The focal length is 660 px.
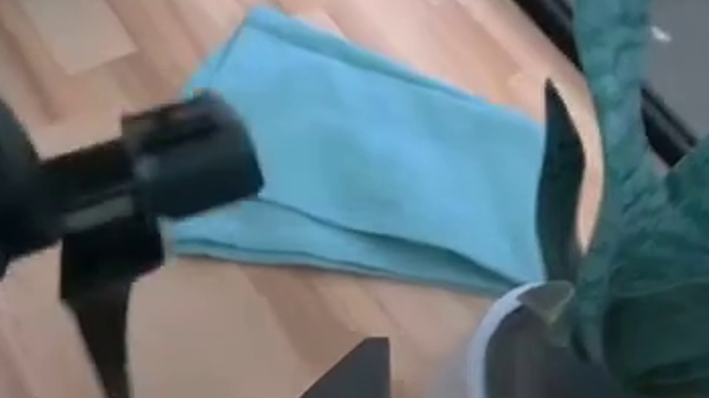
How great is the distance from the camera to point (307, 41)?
41.1 cm

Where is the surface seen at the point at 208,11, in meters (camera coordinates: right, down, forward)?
(-0.089, -0.115, 0.421)

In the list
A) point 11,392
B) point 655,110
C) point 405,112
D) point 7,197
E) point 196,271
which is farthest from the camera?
point 655,110

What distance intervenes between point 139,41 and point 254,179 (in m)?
0.251

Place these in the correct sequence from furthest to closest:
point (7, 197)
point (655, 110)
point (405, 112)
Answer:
1. point (655, 110)
2. point (405, 112)
3. point (7, 197)

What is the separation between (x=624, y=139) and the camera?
0.169 metres

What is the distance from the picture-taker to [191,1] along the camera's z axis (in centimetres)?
42.2

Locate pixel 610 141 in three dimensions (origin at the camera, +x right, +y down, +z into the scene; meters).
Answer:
(0.066, -0.015, 0.166)

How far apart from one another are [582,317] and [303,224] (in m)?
0.193

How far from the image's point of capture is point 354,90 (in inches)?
15.69

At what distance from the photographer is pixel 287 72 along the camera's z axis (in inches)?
15.55

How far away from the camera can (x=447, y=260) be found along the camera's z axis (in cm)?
35.5

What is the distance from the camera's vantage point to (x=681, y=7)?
1835 millimetres

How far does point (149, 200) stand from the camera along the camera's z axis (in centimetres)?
17.7

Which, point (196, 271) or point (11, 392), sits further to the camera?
point (196, 271)

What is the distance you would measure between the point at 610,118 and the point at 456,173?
0.705ft

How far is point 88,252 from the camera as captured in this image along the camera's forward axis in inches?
7.35

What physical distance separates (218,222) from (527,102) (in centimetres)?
22.0

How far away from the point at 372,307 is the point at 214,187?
0.178 metres

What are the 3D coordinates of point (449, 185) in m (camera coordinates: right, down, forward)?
(0.055, -0.007, 0.374)

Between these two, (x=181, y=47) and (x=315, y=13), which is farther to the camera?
(x=315, y=13)

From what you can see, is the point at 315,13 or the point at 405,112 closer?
the point at 405,112

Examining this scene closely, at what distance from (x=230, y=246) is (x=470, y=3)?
0.255 metres
